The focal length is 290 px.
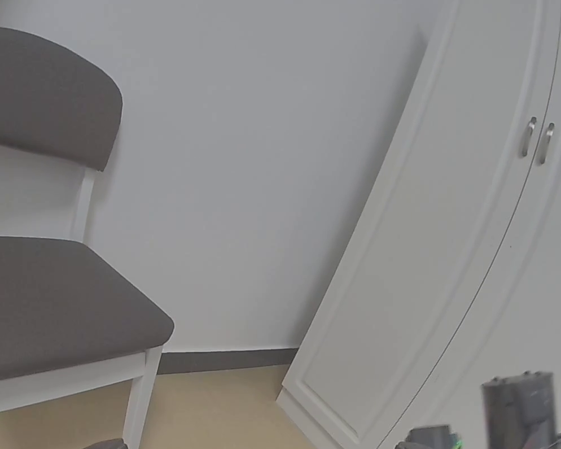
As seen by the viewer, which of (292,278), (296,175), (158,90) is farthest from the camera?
(292,278)

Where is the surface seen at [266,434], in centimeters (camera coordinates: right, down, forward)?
(-3.6, 63.8, 74.6)

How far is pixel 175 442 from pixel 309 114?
102.1 centimetres

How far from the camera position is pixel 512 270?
555mm

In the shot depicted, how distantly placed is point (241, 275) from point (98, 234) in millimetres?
466

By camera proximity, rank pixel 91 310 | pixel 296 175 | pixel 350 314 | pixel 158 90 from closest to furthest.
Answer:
pixel 91 310 → pixel 158 90 → pixel 350 314 → pixel 296 175

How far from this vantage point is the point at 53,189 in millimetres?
534

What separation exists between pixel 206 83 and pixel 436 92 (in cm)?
63.3

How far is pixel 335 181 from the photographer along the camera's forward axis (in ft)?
3.53

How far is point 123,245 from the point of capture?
68.1cm

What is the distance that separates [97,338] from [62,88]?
1.533 feet

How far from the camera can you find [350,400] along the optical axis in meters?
0.73

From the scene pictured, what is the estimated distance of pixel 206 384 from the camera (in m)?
0.88

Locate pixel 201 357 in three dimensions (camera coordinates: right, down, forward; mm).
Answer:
(-278, 459, 930)

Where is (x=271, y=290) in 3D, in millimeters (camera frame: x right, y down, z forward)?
(-31, 236, 1049)

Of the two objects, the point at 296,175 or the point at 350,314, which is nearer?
the point at 350,314

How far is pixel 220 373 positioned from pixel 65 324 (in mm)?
847

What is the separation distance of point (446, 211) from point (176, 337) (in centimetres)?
86.4

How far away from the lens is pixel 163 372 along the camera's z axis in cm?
83.5

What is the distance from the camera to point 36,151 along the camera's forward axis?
1.456 feet

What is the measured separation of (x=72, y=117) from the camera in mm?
478

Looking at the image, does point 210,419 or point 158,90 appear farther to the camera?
point 210,419

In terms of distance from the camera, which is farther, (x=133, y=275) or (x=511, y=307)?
(x=133, y=275)
